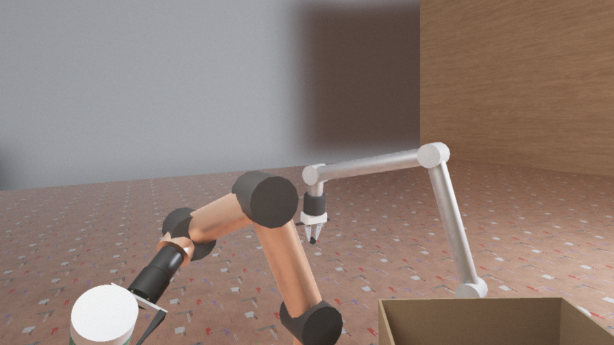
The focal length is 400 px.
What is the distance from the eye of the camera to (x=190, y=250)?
873mm

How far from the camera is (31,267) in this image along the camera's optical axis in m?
1.828

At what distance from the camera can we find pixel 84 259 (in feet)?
6.282

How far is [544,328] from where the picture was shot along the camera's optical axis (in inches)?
34.56

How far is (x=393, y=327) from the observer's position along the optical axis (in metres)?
0.893

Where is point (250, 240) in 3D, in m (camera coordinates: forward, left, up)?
(2.113, 0.298, -0.360)

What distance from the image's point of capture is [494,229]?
214.7 centimetres

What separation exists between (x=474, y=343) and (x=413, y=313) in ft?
0.500

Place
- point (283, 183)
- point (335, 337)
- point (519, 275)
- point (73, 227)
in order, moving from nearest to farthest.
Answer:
point (283, 183) → point (335, 337) → point (519, 275) → point (73, 227)

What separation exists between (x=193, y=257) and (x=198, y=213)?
102 millimetres

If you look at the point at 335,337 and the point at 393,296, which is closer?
the point at 335,337

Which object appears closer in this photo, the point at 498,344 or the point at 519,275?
the point at 498,344

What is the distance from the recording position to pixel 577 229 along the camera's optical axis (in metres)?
2.091

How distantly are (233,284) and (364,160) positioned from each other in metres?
0.744

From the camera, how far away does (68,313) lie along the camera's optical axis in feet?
4.446

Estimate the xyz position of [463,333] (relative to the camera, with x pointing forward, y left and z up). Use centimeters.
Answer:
(88.7, -34.7, -35.6)

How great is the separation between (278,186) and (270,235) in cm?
10.4

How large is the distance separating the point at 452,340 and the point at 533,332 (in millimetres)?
176

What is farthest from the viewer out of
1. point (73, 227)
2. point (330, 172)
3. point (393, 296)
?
point (73, 227)

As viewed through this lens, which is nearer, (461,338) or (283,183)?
(283,183)

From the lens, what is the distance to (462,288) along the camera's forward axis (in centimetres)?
104.5

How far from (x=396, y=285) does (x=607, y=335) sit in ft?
2.623

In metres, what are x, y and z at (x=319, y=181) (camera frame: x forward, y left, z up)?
(1.308, -0.041, -0.030)
